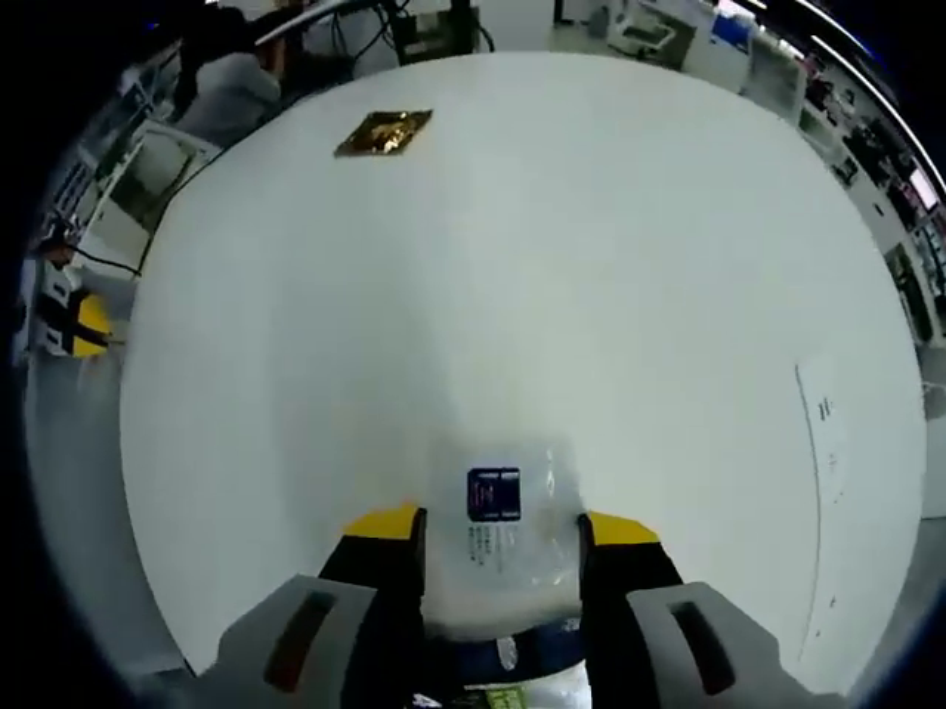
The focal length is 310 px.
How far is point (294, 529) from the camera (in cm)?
11.4
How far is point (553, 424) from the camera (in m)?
0.13
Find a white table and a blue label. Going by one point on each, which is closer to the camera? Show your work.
White table: pixel (591, 266), depth: about 14.5 cm
Blue label: pixel (494, 498), depth: about 11.8 cm
Compare the depths: 11.8 < 14.5
Closer: blue label
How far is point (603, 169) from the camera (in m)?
0.17
